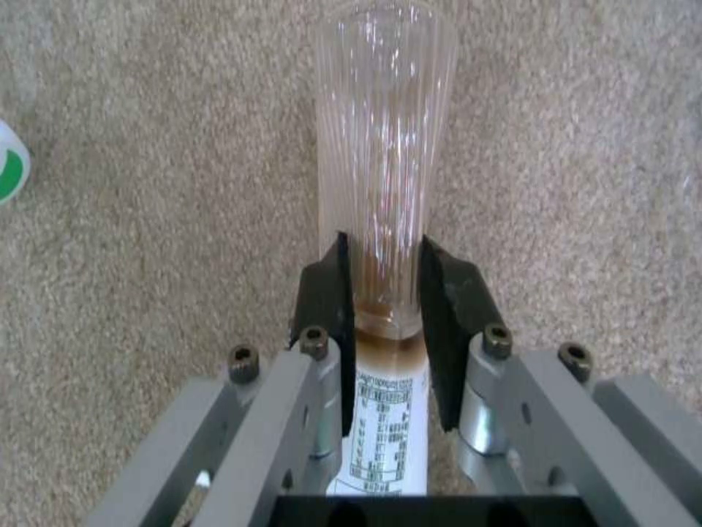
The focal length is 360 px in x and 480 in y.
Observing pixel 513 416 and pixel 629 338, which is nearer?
pixel 513 416

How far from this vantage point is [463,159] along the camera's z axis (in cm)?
14.1

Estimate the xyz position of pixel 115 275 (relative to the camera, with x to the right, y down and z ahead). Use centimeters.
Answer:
(-11.0, 0.3, 16.4)

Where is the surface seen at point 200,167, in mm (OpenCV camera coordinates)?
(-66, -33, 154)

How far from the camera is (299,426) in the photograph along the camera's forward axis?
0.229ft

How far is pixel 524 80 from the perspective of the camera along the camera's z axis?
0.135 metres

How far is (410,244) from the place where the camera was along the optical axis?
0.122 meters

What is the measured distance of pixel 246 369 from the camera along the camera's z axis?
3.17 inches

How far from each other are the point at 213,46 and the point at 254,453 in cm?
13.5

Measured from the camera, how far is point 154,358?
0.165m

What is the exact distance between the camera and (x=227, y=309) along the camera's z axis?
0.159 meters

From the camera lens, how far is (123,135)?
156 mm

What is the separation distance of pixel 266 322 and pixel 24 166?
4.88 inches

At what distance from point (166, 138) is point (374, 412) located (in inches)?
4.86

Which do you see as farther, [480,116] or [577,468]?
[480,116]

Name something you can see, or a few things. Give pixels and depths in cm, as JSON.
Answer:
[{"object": "small bottle", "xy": [384, 184], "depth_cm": 11.7}]

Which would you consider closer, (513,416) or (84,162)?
(513,416)
